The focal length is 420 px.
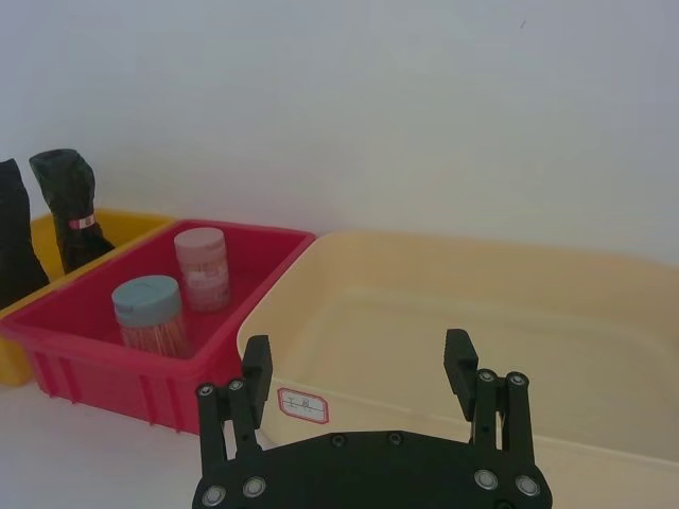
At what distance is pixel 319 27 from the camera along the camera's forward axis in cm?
39.5

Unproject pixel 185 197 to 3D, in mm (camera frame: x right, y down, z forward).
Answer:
(-196, -72, 522)

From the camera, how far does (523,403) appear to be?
0.139 m

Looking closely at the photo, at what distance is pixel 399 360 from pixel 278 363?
0.368ft

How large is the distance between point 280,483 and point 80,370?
278mm

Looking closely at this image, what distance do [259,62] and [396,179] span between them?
7.31 inches

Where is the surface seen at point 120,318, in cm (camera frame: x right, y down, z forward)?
(-17.0, 4.9, 31.9)

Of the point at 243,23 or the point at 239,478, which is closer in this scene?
the point at 239,478

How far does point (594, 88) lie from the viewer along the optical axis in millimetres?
351

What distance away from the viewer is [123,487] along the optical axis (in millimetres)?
273

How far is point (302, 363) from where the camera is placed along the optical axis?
0.380 metres

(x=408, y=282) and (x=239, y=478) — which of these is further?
(x=408, y=282)

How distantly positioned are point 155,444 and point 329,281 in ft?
0.756

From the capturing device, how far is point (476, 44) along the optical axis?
0.364 m

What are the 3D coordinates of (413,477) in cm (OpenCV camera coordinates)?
(1.8, 5.5, 10.2)

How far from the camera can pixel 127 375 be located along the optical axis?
11.58 inches

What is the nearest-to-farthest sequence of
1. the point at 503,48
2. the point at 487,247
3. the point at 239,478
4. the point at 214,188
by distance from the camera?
the point at 239,478 < the point at 503,48 < the point at 487,247 < the point at 214,188

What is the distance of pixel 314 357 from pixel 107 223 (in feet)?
1.135

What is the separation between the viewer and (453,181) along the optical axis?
420 mm

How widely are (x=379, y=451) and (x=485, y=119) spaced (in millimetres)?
353

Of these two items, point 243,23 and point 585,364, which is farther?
point 243,23

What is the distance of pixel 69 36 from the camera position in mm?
476

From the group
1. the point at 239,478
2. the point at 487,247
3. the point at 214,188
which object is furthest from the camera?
the point at 214,188
